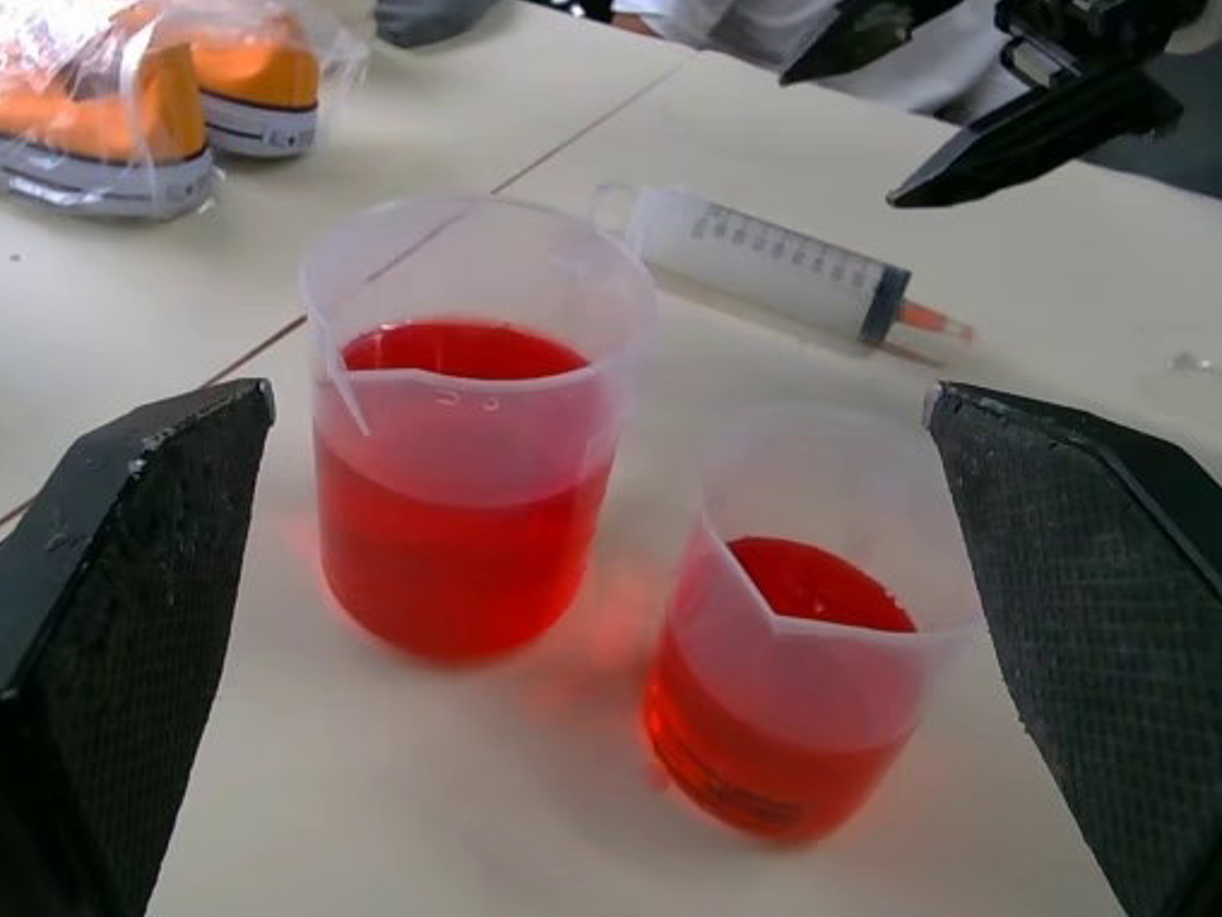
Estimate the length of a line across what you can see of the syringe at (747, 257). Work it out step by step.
Actual span ≈ 19.3 cm
Endpoints: (597, 204), (971, 337)
Apparent span = √((971 - 597)² + (337 - 204)²) = 397 px
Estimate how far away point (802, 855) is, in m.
0.231
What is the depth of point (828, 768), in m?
0.214
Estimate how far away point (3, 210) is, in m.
0.426
